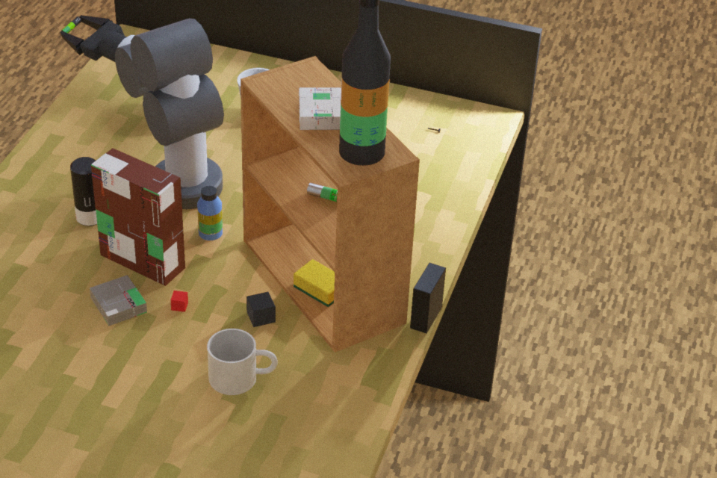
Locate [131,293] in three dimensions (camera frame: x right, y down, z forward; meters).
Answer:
(-0.410, 0.099, 2.627)

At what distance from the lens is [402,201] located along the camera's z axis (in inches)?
95.47

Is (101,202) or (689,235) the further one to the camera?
(689,235)

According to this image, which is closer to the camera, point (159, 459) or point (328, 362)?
point (159, 459)

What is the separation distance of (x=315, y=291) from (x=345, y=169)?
14.03 inches

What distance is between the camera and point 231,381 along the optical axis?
2460 mm

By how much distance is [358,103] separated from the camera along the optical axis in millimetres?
2290

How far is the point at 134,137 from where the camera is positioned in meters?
3.023

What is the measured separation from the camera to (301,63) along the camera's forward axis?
8.486ft

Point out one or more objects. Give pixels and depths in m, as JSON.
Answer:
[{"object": "bottle", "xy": [364, 91], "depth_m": 2.273}]

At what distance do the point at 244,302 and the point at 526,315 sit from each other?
149.2 cm

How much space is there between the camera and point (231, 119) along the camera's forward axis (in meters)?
3.084

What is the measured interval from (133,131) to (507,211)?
0.878 m

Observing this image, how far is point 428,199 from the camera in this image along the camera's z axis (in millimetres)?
2905

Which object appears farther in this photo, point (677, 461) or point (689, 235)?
point (689, 235)

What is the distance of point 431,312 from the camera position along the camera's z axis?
2.597 meters

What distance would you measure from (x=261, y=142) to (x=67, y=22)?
8.464 ft

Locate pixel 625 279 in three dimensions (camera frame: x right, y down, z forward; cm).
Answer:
(75.6, 11.5, 411.5)
